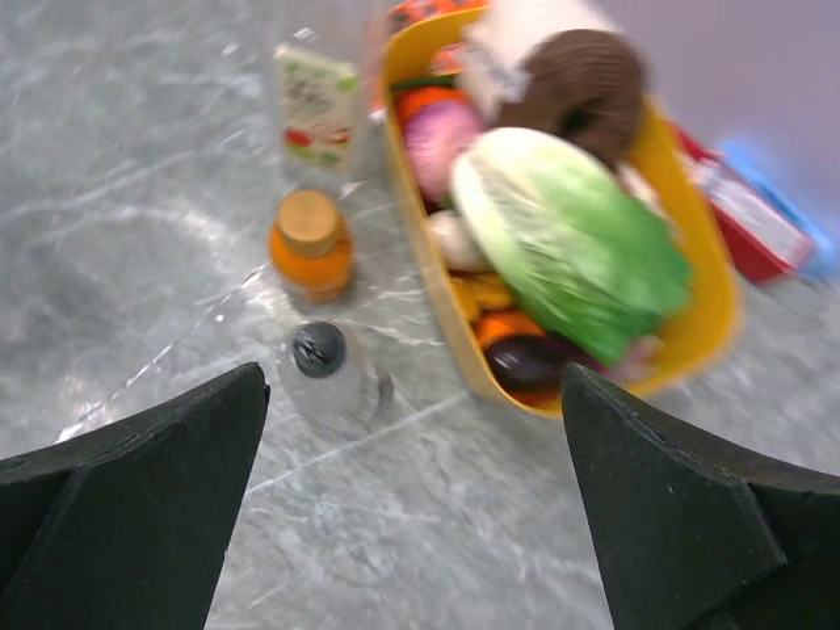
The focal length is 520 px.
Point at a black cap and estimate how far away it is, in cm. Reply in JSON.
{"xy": [319, 344], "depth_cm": 28.5}
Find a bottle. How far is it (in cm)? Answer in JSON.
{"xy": [310, 242], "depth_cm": 33.3}
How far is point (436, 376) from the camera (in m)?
0.449
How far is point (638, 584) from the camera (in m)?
0.094
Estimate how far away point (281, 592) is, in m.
0.392
